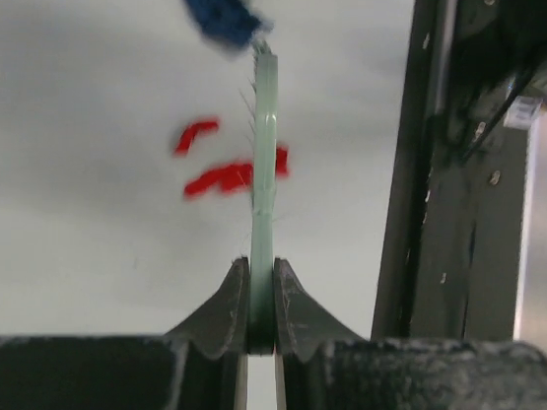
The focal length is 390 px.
Does the spot at (512, 373) appear deeper in the image than the spot at (87, 173)? Reply YES or NO.
Answer:
NO
Does the spot at (103, 254) appear deeper in the image than the spot at (395, 62)? Reply YES or NO.
Answer:
NO
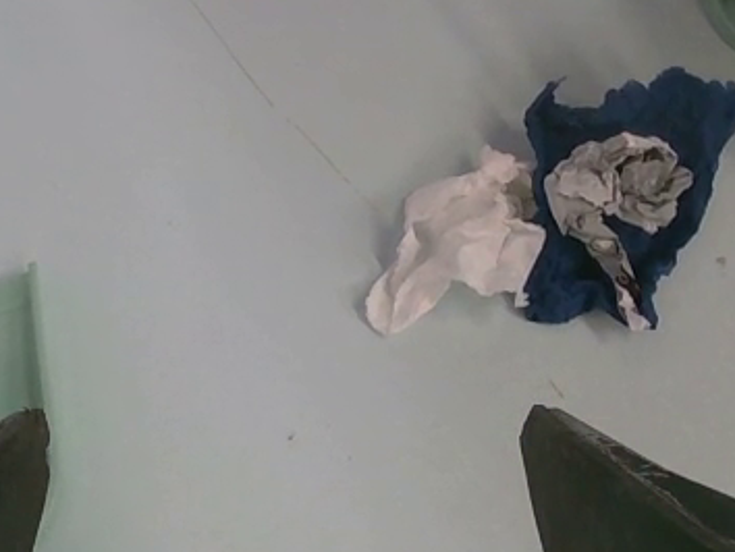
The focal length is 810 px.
Does the spot at (461, 113) appear deeper in the image than the spot at (549, 428)? Reply YES or NO.
Answer:
YES
Does the spot at (682, 324) appear deeper in the image than the spot at (569, 455)? Reply YES or NO.
Answer:
YES
